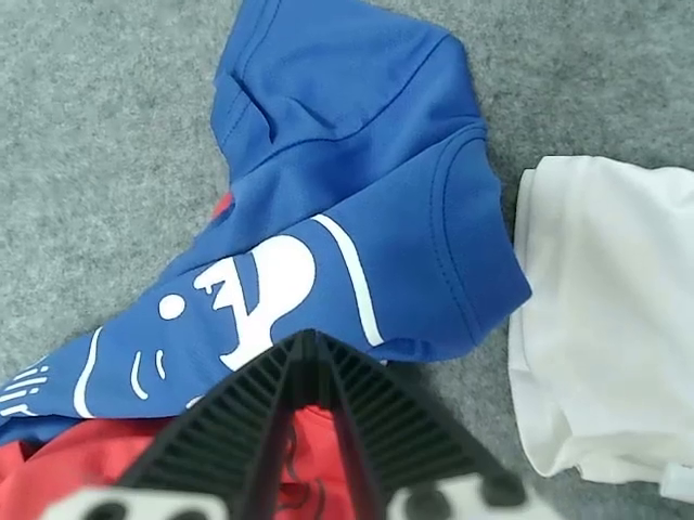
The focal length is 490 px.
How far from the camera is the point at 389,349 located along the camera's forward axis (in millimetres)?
172

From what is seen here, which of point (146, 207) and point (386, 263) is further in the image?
point (146, 207)

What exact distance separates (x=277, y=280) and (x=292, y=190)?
43 mm

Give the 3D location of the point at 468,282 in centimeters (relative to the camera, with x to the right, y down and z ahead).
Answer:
(4.1, 0.7, 16.2)

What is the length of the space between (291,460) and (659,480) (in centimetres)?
14.9

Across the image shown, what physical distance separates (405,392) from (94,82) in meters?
0.253

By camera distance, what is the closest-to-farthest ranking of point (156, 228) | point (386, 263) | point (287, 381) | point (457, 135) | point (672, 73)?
point (287, 381), point (386, 263), point (457, 135), point (672, 73), point (156, 228)

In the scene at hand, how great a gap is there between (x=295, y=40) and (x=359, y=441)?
0.203m

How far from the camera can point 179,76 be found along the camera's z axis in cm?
25.7

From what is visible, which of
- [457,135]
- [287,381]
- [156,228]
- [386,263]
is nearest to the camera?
[287,381]

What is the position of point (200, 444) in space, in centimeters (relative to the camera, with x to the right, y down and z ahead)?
(-2.6, 3.3, 8.9)

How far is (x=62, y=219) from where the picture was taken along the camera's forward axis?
0.864 ft

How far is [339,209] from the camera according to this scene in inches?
7.53

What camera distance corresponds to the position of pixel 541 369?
200 mm

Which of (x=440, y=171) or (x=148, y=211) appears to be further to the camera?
(x=148, y=211)

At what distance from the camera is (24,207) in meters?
0.268

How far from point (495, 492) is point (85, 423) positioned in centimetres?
18.4

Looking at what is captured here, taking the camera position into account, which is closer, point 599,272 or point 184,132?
point 599,272

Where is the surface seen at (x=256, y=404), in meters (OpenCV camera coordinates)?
(-0.018, 0.029, 0.100)

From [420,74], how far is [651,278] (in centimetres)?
13.0

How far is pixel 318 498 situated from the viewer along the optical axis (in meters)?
0.212

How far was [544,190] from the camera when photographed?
0.208m

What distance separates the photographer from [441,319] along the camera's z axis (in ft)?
0.532
